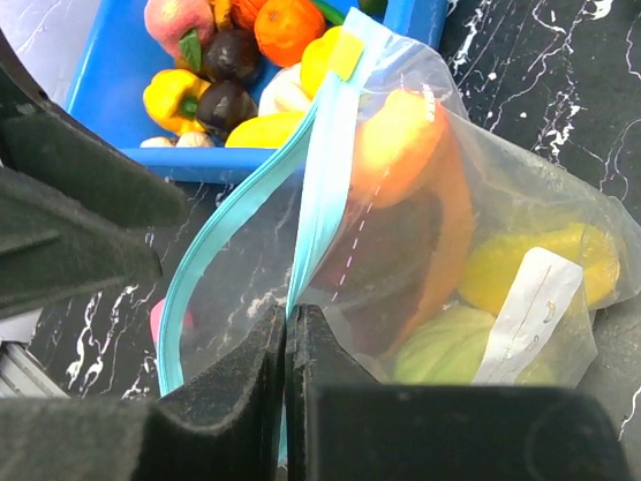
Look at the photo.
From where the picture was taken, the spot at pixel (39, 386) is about 63.5cm away.
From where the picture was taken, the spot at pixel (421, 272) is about 18.6cm away.
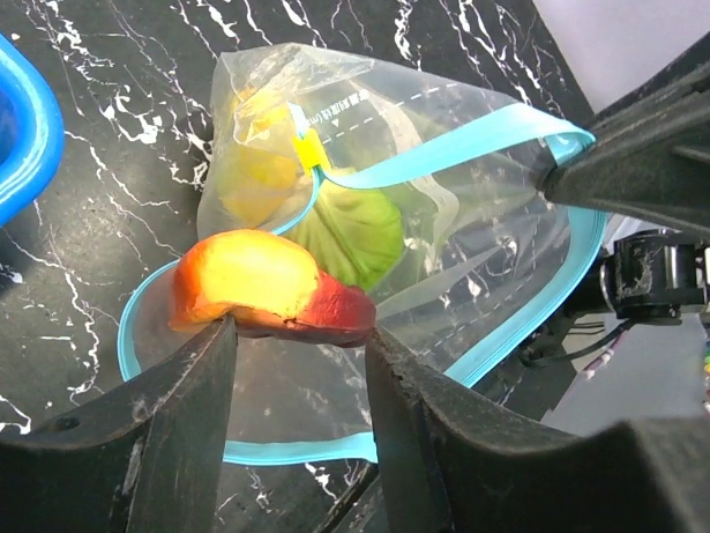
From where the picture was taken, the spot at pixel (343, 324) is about 15.1cm away.
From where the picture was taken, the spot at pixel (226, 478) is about 35.0cm away.
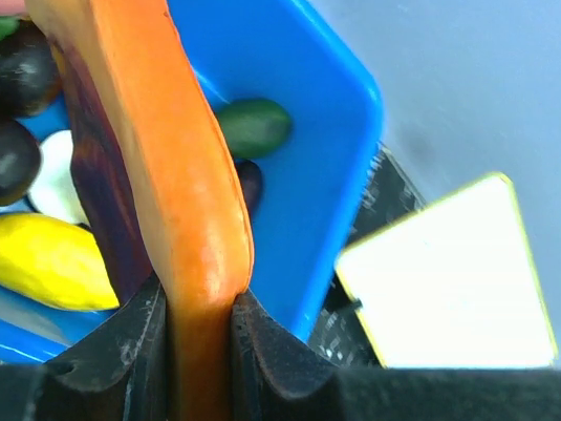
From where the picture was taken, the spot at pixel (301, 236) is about 38.2cm away.
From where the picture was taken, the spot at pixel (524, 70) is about 49.1cm away.
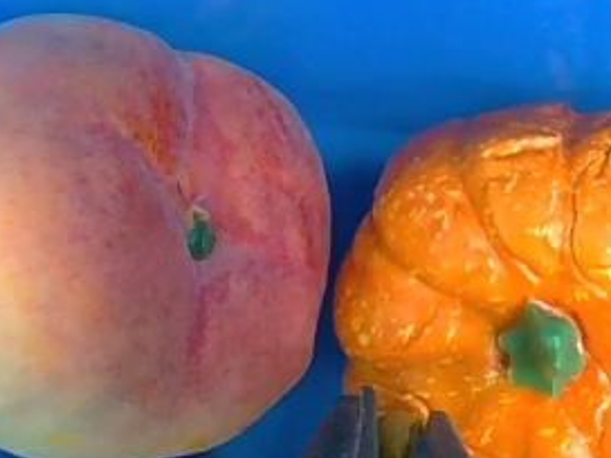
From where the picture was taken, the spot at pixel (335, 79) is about 17.5cm away.
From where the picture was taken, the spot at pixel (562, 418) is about 15.0cm away.
